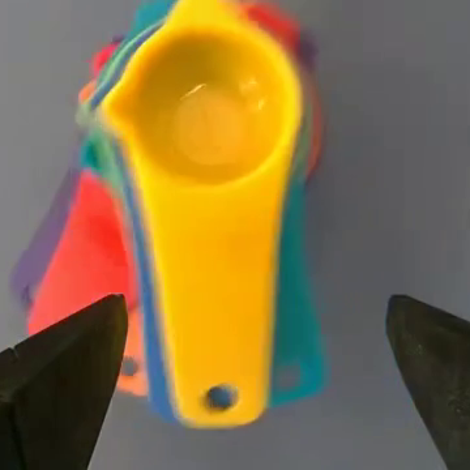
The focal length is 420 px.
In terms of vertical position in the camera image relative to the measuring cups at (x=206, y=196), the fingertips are further down.
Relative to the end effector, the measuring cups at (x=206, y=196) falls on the left.
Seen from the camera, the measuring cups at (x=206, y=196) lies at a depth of 109 mm.
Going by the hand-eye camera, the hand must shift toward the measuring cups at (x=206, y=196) up.
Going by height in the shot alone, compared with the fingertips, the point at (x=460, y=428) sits lower.
